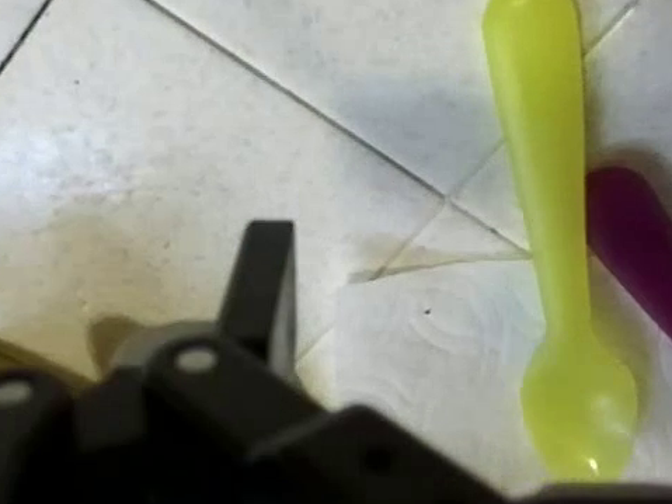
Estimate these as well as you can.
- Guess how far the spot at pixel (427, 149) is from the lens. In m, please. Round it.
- Maybe 0.25 m.
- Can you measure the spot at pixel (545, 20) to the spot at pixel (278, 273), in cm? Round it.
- 12 cm or so.
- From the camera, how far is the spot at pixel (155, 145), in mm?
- The depth is 246 mm.
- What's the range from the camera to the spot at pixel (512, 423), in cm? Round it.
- Maybe 30 cm.
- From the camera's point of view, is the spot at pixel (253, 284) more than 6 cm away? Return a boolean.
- True
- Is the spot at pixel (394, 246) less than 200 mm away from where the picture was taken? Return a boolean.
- False
